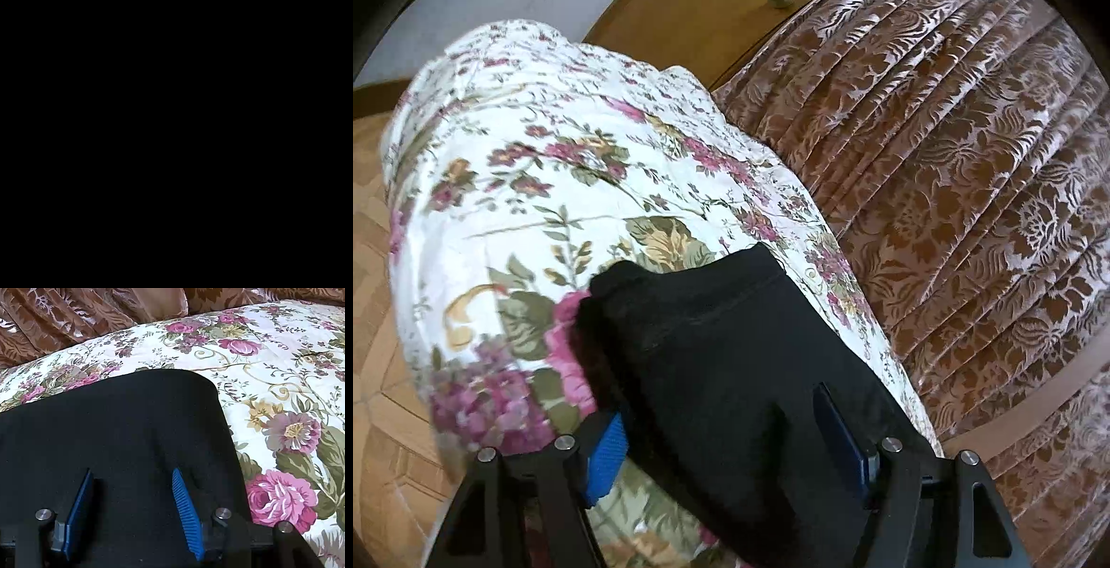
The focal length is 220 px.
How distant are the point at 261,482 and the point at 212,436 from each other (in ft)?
0.16

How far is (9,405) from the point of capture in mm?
301

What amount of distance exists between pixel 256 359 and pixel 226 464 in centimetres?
19.0

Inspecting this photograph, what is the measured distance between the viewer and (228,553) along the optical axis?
62 millimetres

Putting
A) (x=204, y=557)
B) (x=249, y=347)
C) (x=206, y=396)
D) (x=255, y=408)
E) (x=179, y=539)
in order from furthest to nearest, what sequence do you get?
(x=249, y=347) > (x=255, y=408) > (x=206, y=396) > (x=179, y=539) > (x=204, y=557)

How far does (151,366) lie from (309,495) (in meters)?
0.25

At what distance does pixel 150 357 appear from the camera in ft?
1.07

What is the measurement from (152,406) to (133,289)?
374mm

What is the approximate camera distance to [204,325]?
0.37 metres

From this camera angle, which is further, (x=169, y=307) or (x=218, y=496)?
(x=169, y=307)

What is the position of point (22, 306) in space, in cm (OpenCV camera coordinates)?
(-37.2, -31.7, 39.6)

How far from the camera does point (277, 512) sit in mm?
119

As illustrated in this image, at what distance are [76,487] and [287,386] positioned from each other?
22.3 centimetres

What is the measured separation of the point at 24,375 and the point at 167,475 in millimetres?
454

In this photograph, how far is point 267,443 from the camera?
16.6 centimetres

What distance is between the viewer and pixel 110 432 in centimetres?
16.3

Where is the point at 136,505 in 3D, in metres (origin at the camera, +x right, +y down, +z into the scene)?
(-0.019, 0.044, 0.117)

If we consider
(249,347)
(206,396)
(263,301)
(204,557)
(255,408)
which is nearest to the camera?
(204,557)

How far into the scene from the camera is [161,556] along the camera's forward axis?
0.09 metres

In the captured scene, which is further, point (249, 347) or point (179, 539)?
point (249, 347)

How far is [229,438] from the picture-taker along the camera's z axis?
0.16 metres

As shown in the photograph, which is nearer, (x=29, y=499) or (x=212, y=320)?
(x=29, y=499)

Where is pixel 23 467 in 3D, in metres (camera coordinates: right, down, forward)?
(-0.126, 0.036, 0.154)
